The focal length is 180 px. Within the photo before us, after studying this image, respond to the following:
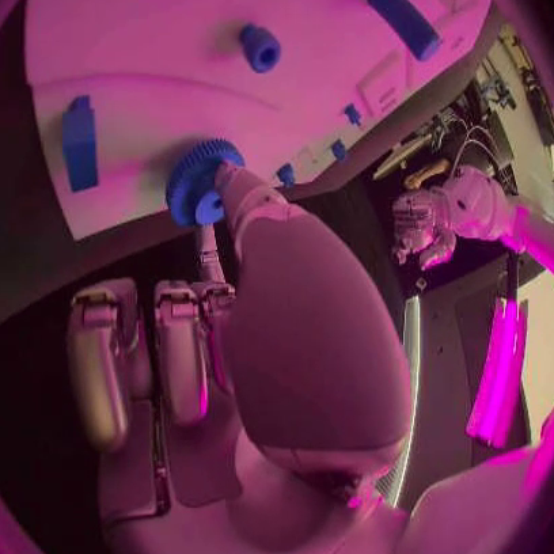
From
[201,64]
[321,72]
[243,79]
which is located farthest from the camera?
[321,72]

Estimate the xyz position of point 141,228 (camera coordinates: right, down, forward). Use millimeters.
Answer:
(-140, -40, 155)

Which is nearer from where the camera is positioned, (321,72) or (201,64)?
(201,64)

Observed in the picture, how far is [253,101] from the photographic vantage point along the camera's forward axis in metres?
0.095

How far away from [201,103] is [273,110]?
60 mm

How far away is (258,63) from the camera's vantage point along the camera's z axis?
0.049m

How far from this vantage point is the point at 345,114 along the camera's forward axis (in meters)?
0.176

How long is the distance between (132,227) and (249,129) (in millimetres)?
133

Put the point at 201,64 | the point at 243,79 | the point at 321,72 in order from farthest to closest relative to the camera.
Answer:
the point at 321,72
the point at 243,79
the point at 201,64

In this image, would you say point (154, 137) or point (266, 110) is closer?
point (154, 137)

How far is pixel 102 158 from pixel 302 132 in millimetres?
177

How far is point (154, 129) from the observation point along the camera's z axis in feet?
0.227

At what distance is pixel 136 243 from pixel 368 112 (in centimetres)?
32.8

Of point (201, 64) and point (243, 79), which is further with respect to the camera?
point (243, 79)

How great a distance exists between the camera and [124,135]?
0.058 meters

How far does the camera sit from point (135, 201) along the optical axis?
0.106 m

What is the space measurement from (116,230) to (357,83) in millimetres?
255

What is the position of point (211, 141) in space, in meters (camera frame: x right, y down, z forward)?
(-0.042, -0.072, 0.103)

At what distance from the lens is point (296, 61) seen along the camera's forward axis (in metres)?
0.078

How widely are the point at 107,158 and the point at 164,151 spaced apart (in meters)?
0.036

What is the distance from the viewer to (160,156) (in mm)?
89

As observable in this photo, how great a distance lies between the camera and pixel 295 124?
14.8 cm

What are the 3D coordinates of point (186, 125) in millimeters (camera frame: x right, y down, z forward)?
(-50, -70, 82)
